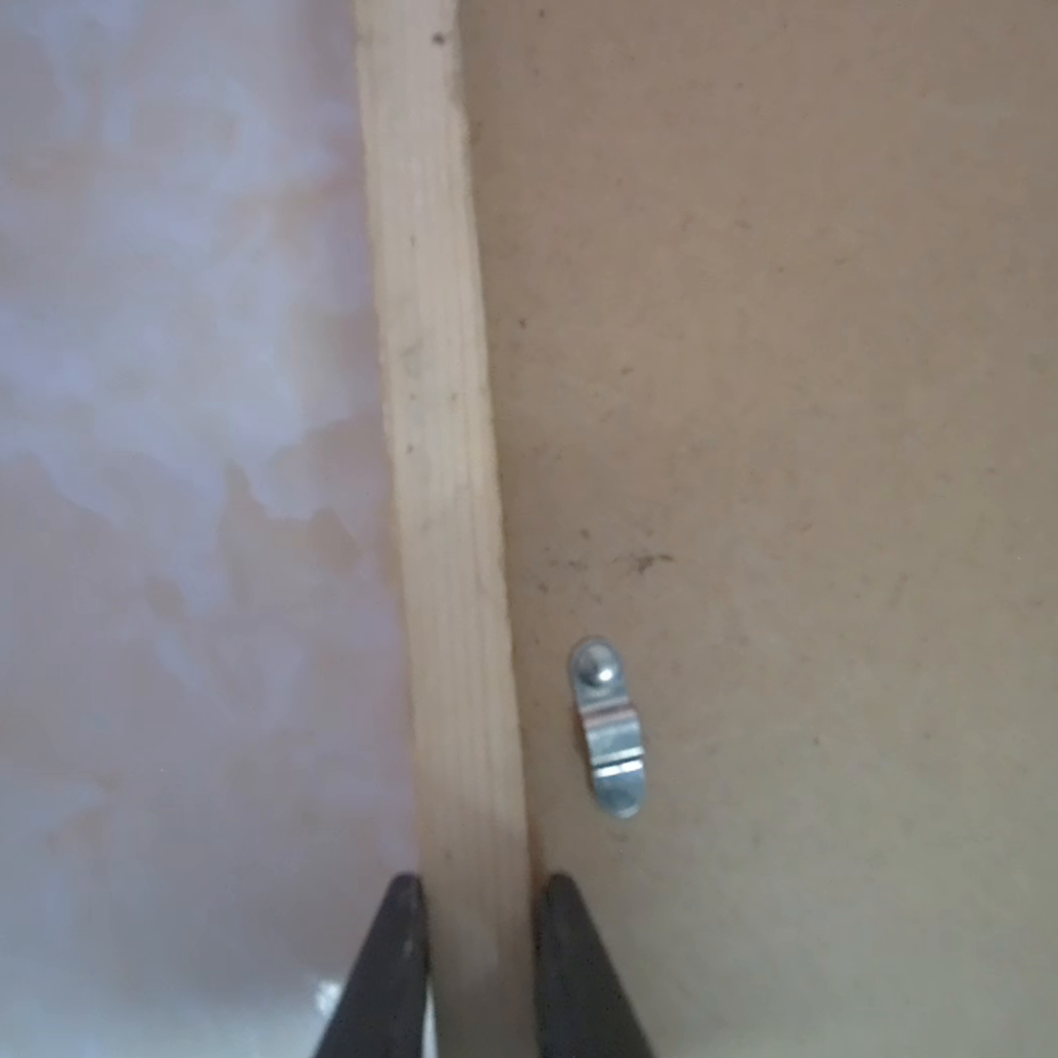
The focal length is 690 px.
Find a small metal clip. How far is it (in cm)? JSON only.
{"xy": [616, 751], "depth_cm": 10.3}
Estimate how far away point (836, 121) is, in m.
0.104
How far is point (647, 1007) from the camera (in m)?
0.105
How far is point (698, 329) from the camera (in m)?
0.103
